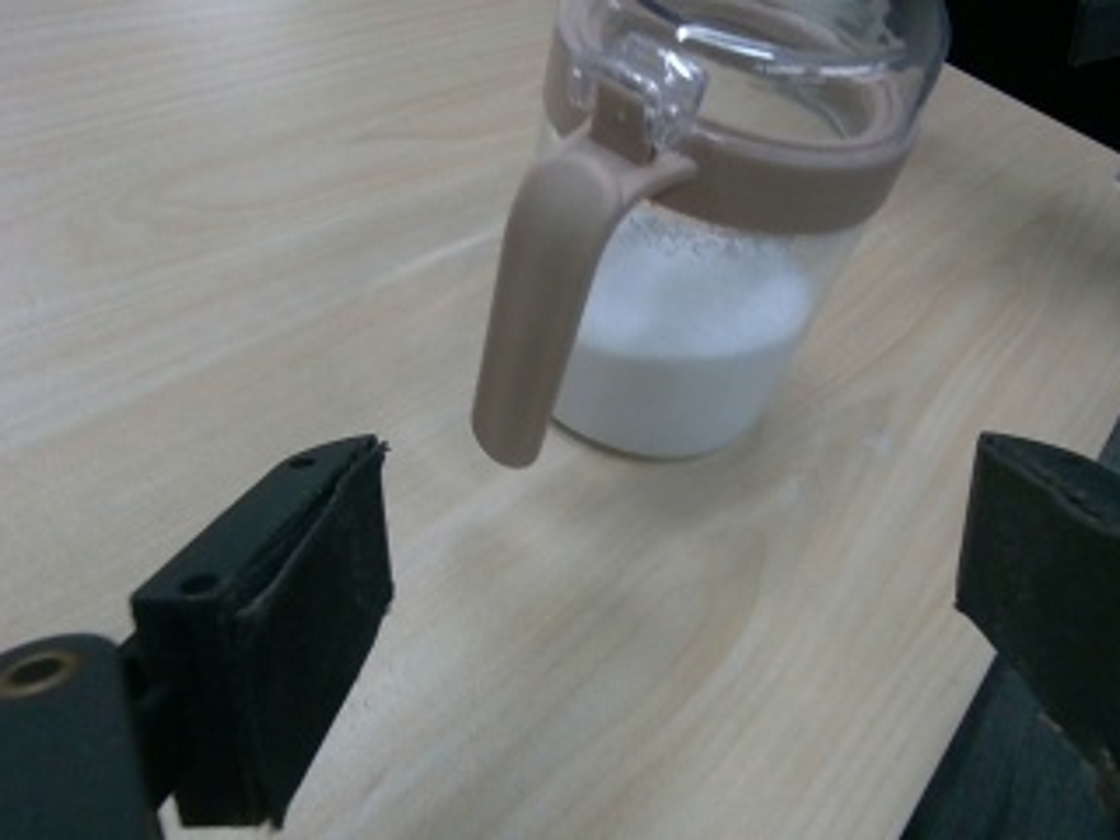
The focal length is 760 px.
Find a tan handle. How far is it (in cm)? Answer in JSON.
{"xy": [603, 169], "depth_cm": 12.5}
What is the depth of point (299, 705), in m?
0.074
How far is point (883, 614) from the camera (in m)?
0.187
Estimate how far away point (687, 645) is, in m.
0.170
